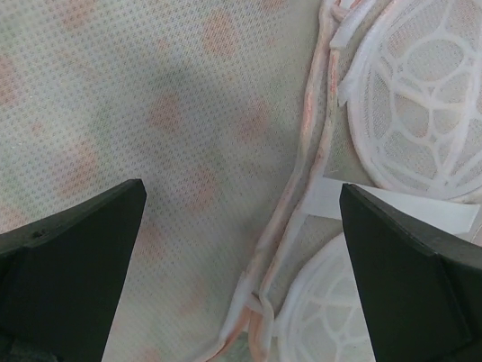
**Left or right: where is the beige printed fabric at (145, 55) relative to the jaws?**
Left

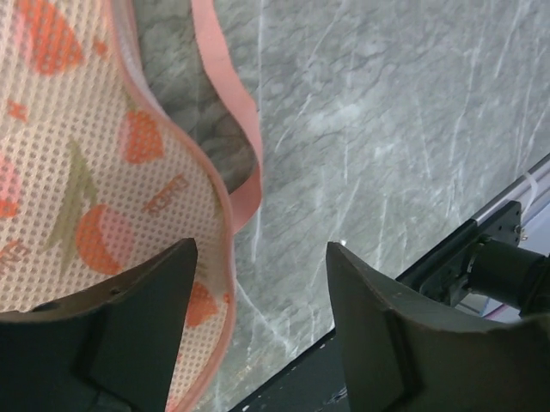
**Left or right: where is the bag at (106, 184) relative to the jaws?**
Left

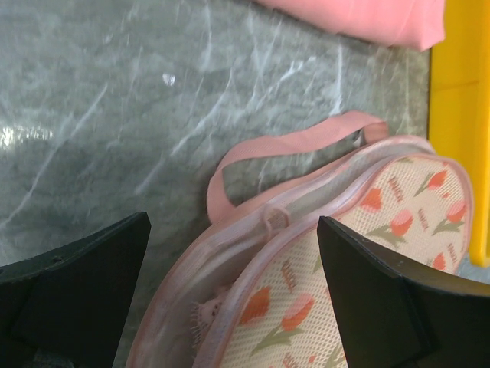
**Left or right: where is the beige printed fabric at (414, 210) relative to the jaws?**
Right

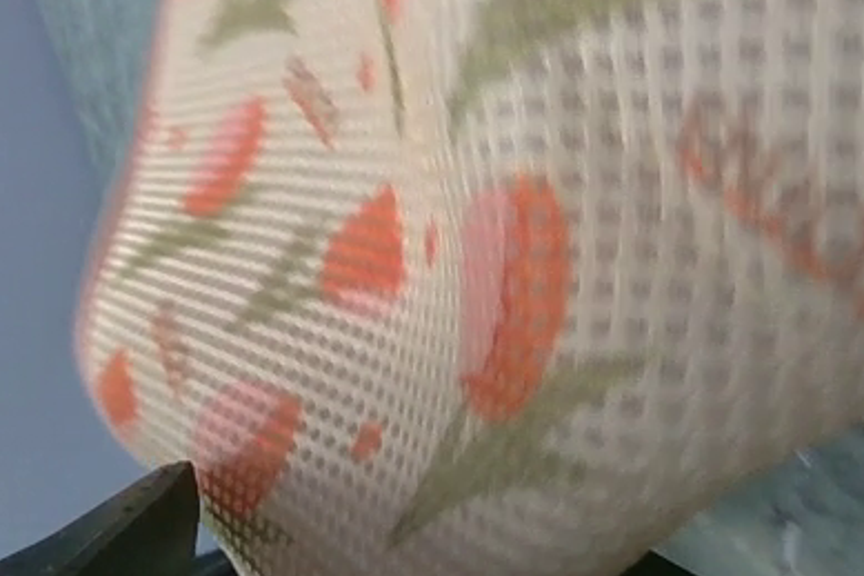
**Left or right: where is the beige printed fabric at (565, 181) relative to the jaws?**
Right

